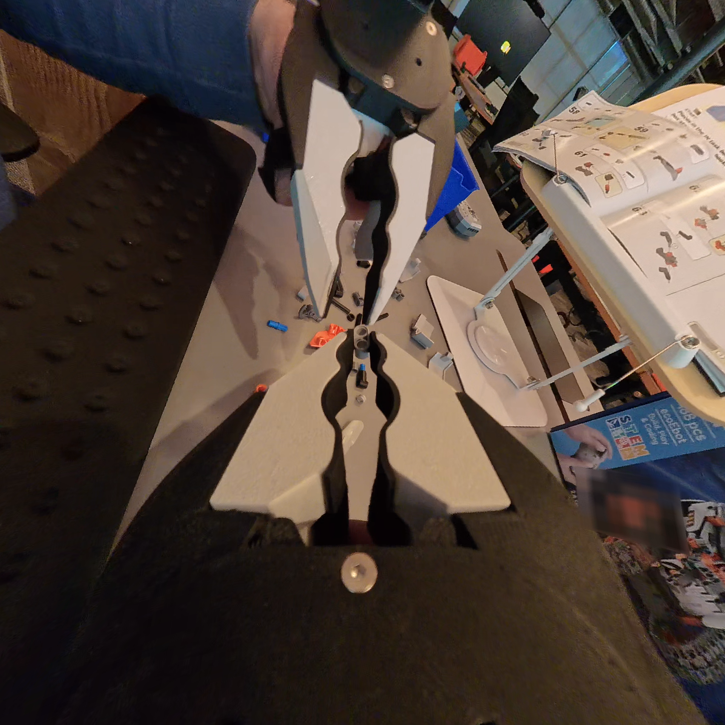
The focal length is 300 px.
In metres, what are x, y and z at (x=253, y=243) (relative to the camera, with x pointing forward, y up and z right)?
(0.281, 0.110, -0.100)

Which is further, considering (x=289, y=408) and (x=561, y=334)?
(x=561, y=334)

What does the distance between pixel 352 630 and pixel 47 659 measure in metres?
0.142

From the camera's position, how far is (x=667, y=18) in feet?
13.936

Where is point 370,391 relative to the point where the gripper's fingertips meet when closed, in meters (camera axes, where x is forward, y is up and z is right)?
(0.120, -0.040, 0.007)

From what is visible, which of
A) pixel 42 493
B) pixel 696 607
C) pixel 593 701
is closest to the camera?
pixel 593 701

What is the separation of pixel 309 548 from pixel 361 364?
22.5cm

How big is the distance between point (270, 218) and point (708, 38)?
3.712 feet

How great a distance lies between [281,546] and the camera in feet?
0.173

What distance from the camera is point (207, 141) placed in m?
0.283

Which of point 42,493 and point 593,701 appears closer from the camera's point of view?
point 593,701

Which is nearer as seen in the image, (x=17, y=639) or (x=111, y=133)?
(x=17, y=639)

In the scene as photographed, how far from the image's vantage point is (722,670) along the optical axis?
23.0cm

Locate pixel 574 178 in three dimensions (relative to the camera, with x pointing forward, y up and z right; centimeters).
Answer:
(29.5, 17.9, 20.6)

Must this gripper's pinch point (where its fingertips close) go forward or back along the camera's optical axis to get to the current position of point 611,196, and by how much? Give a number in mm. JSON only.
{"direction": "forward", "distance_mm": 135}

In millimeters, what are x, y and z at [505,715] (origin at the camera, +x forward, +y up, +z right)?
(37, -43, 17)

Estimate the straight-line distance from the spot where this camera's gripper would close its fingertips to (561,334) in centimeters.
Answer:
65.2

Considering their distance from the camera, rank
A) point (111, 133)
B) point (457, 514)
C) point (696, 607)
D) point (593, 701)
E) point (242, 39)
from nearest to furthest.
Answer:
point (593, 701), point (457, 514), point (242, 39), point (111, 133), point (696, 607)

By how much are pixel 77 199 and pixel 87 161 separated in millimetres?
39

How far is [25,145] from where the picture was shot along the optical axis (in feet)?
1.197

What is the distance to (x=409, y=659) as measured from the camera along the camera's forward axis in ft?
0.134

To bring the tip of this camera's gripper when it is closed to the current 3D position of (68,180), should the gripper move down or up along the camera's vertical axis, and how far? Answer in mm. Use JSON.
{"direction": "up", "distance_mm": 99}

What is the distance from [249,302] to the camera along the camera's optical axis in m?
0.247

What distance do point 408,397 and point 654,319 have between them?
0.920 ft

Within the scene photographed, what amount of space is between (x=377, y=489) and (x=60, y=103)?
79.3 centimetres

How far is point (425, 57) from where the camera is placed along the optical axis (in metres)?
0.154

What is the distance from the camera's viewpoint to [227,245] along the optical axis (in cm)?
26.2
